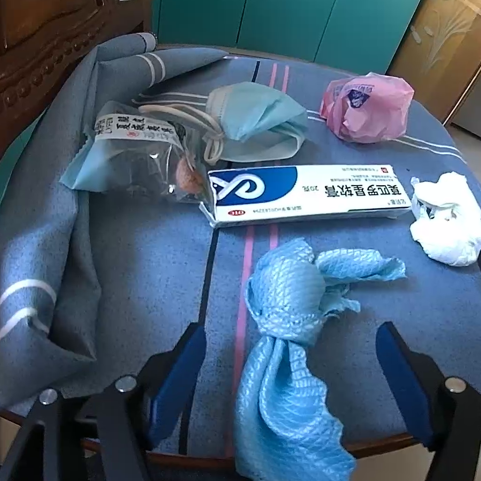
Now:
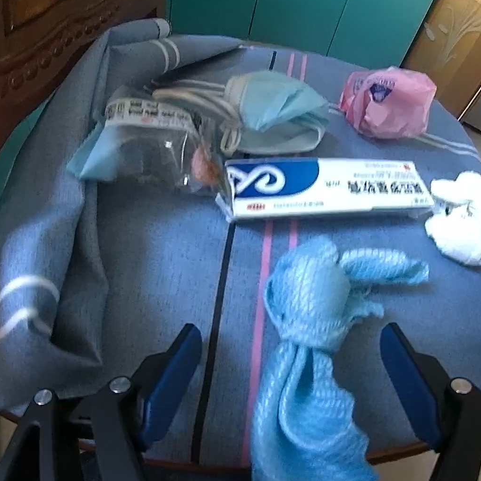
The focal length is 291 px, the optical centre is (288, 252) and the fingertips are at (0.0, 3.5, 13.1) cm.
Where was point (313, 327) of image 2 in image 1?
[287, 320]
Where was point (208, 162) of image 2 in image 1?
[191, 172]
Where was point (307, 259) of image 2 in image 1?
[283, 258]
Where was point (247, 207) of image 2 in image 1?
[228, 213]
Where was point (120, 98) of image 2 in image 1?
[108, 114]
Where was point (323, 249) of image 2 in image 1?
[299, 249]
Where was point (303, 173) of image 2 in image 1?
[282, 180]
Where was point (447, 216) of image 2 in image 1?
[431, 218]
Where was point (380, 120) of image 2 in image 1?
[358, 125]
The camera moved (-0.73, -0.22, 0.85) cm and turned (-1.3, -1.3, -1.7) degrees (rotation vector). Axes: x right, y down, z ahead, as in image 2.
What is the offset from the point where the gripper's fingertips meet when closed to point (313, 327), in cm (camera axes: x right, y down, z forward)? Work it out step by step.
Same point in image 1: (287, 320)
Lens distortion: small
Corrected for the turn = (287, 320) rotated by (1.3, 1.3, 1.7) degrees = (292, 313)
Shift in x = 292 - 313 = -21 px
Pixels from centre = 292 - 288 = 4 px
Depth = (focal length · move right - pixels from centre · move ahead) / shift = (291 · (-0.73) - 4 · 0.85) / (-21) = (-212.43 - 3.4) / (-21) = -215.83 / (-21) = 10.3 cm
Right of the camera = (x - centre x) · depth / focal length = (313 - 288) · 10.3 / 291 = 0.9 cm
Down from the camera = (y - centre y) · depth / focal length = (327 - 252) · 10.3 / 291 = 2.7 cm
From the fingertips = (right, down, depth) - fingertips = (0.9, 2.7, 10.3) - (0.0, 3.5, 13.1) = (0.9, -0.8, -2.8) cm
If I closed now, would that point be between the fingertips? maybe
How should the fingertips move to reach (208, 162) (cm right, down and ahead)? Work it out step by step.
Same point in image 1: (191, 172)
Lens distortion: small
Corrected for the turn = (191, 172) rotated by (1.3, 1.3, 1.7) degrees = (200, 163)
Shift in x = 200 - 208 = -8 px, too small to triangulate
Estimated depth ≈ 14.1 cm
Right of the camera ≈ -4.2 cm
Down from the camera ≈ -4.7 cm
From the fingertips = (right, down, depth) - fingertips = (-4.2, -4.7, 14.1) - (0.0, 3.5, 13.1) = (-4.2, -8.2, 1.0) cm
If I closed now, would that point be between the fingertips? no
